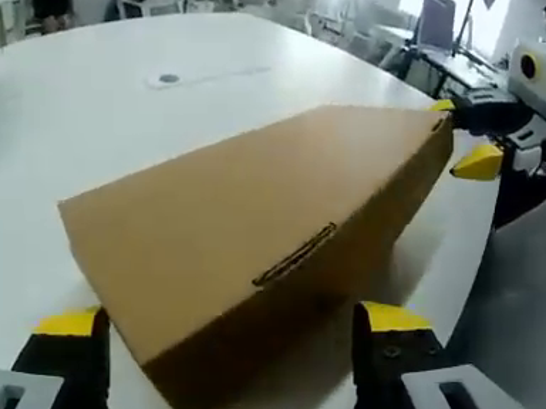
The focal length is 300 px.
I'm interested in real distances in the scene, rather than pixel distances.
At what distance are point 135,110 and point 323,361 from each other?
0.43m

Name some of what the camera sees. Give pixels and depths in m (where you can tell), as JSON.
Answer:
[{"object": "round white worktop", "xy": [23, 137], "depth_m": 0.318}, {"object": "plain brown cardboard shoe box", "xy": [258, 229]}]

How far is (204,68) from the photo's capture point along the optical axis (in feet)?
1.91

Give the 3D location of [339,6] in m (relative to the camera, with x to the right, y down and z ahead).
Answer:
(1.185, -3.142, 4.016)

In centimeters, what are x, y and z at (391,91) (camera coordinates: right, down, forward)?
(33.7, -30.0, 74.3)

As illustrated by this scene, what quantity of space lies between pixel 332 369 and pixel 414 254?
0.590 ft

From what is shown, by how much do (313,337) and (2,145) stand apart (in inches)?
18.47

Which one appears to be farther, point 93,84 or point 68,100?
point 93,84

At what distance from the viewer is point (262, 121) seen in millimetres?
467

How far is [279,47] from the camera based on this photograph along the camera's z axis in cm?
81.1

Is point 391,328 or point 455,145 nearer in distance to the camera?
point 391,328

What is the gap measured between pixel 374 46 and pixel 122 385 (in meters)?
2.87

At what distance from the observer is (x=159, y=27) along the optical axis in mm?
782

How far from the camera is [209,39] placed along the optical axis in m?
0.76

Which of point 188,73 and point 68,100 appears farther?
point 188,73

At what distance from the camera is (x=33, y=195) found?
0.26 metres

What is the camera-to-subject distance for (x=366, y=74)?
803 mm

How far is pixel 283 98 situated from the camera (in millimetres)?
548
